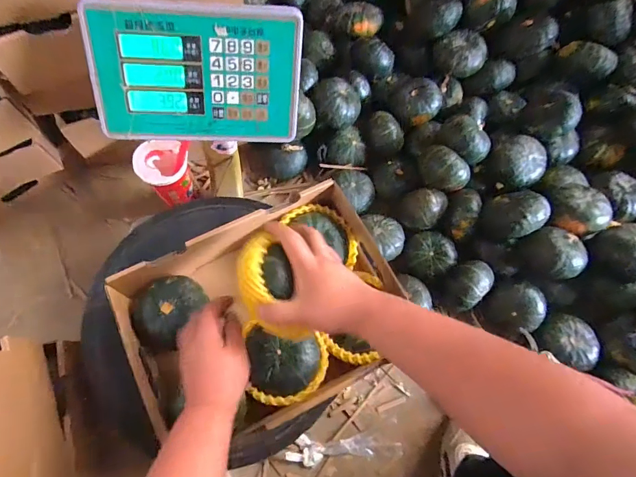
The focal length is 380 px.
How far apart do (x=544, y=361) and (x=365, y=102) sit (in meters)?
0.621

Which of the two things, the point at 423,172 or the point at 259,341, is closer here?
the point at 259,341

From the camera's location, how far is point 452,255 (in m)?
0.701

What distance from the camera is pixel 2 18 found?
0.420m

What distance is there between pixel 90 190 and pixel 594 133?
102.7 centimetres

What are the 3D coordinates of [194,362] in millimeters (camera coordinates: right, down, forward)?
(-123, 123, 369)

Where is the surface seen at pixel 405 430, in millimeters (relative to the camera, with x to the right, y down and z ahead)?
(143, 318, 646)

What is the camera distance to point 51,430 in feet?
1.605

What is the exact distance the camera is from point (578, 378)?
28.0cm

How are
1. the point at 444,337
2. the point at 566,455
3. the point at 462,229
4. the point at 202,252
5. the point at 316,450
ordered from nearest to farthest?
the point at 566,455, the point at 444,337, the point at 202,252, the point at 316,450, the point at 462,229

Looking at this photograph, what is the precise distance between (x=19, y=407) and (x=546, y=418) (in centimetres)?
54.6

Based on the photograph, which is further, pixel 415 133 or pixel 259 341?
pixel 415 133

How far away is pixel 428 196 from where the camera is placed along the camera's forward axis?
70.3 cm

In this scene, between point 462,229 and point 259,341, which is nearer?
point 259,341

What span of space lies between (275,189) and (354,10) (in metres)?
0.406

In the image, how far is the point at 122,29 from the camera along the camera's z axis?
400 mm

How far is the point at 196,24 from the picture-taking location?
0.413 m

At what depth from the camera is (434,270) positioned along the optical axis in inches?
26.82

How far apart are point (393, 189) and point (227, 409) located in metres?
0.513

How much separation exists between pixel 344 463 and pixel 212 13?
670mm

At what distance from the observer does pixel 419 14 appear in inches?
31.51

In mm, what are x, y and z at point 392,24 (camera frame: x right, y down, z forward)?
(161, -471, 855)

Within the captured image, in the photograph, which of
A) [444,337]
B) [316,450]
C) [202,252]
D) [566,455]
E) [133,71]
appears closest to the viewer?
[566,455]
